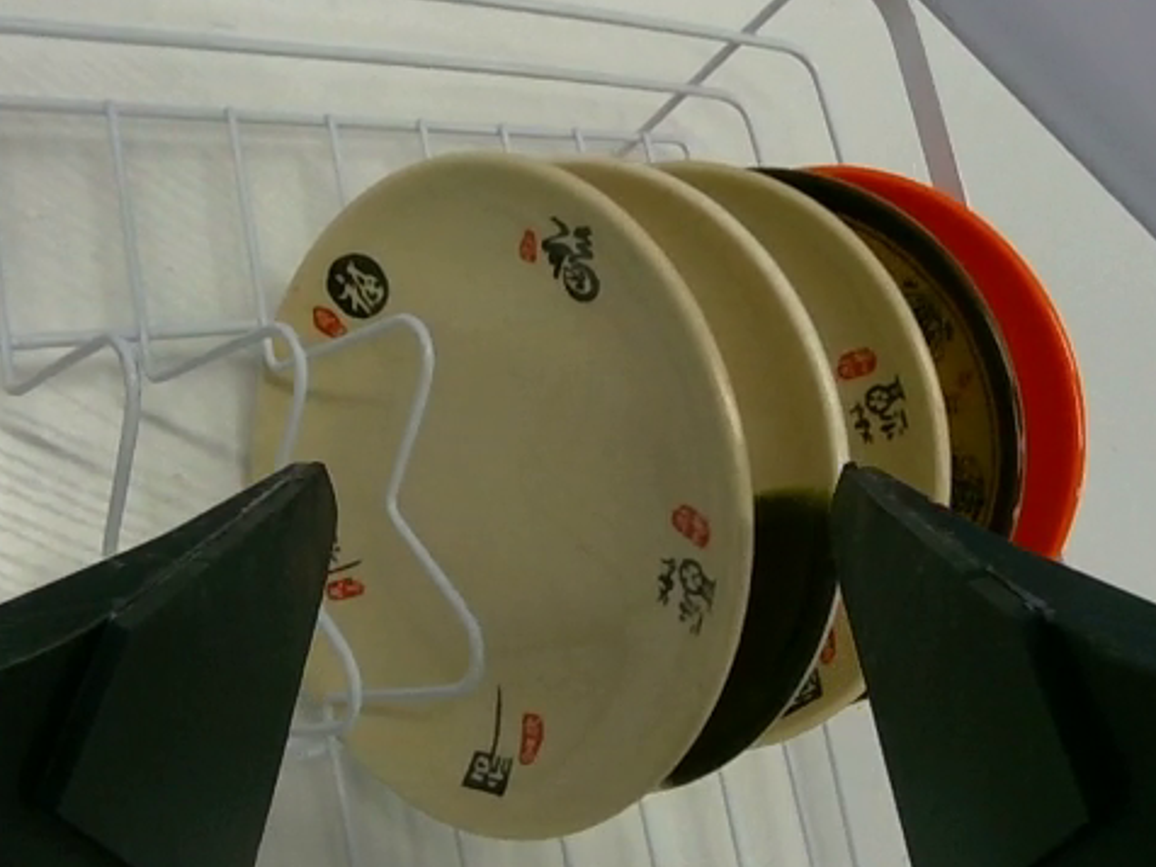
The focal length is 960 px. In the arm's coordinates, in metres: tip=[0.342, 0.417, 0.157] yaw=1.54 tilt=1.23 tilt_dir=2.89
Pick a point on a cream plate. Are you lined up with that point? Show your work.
Cream plate: at (537, 503)
Spot straight below the gripper: (375, 543)
Error right in the image ≈ 0.020 m
Error up in the image ≈ 0.005 m
Image right, in the arm's axes = (cos(yaw), sin(yaw)) = (cos(1.54), sin(1.54)) = (0.031, 1.000)
Image up, in the arm's axes = (-sin(yaw), cos(yaw)) = (-1.000, 0.031)
Move = error right * image right + error up * image up = 0.020 * (0.031, 1.000) + 0.005 * (-1.000, 0.031) = (-0.004, 0.020) m
Goal = tip + move = (0.342, 0.417) + (-0.004, 0.020) = (0.338, 0.437) m
Length of the move = sqrt((-0.004)^2 + 0.020^2) = 0.02040 m
Lined up (within 0.02 m)? 0.02040 >= 0.02, so no
